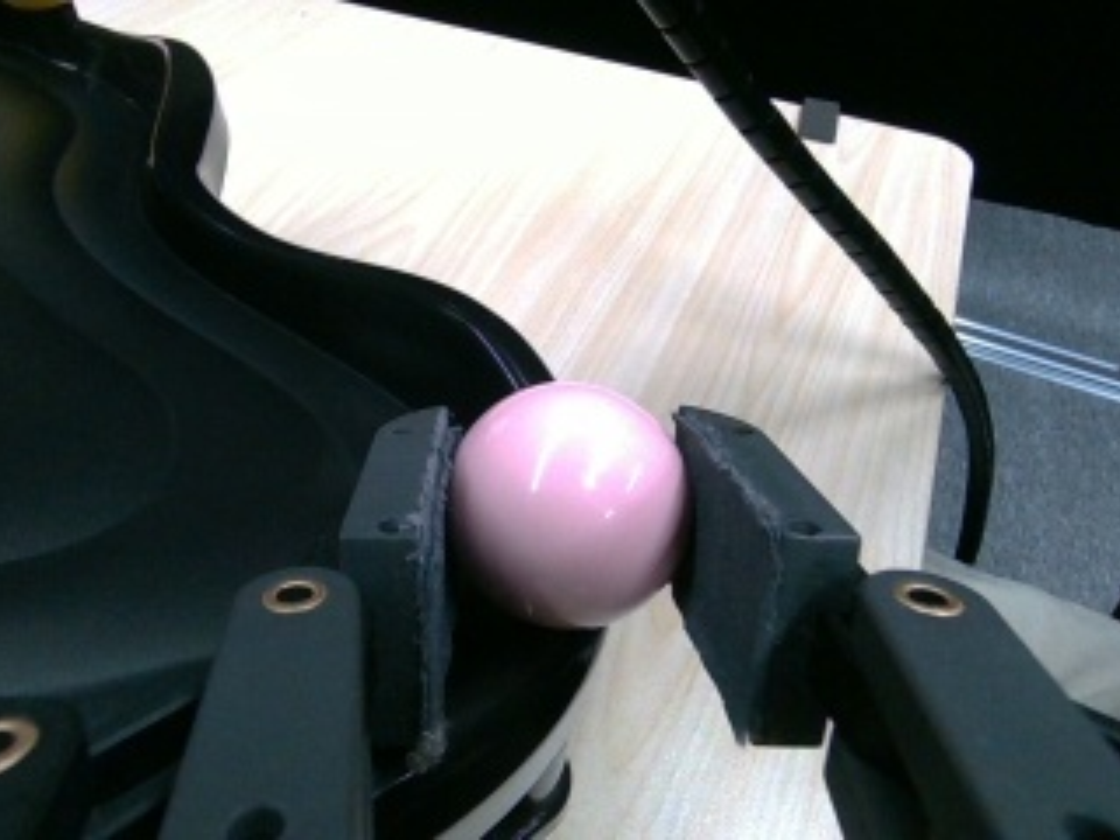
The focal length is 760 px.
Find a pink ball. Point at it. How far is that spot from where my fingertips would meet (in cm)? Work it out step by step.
Where the fingertips would meet: at (561, 471), depth: about 11.4 cm
Pink ball: at (565, 481), depth: about 8.9 cm
Forward = object depth - fingertip depth = 8.9 - 11.4 = -2.5 cm
Right of the fingertips: about -0.2 cm
Down from the fingertips: about 0.0 cm
Distance = sqrt(forward^2 + right^2 + down^2) = sqrt((-2.5)^2 + (-0.2)^2 + 0.0^2) = 2.5 cm
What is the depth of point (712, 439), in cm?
9.3
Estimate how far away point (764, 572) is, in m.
0.075
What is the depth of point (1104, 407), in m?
1.172
